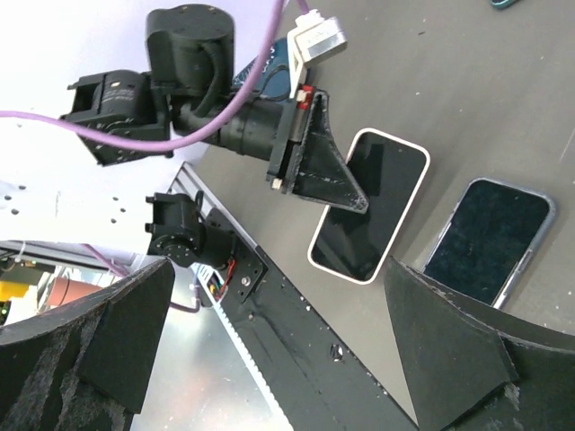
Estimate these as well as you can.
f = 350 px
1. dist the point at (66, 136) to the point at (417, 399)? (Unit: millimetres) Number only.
326
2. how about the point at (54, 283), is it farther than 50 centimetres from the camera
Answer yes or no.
yes
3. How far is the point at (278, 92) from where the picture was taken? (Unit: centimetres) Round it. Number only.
60
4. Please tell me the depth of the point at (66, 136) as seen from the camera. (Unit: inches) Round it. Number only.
12
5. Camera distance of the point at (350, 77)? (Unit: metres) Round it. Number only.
0.51
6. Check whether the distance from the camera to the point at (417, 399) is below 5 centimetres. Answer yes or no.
no
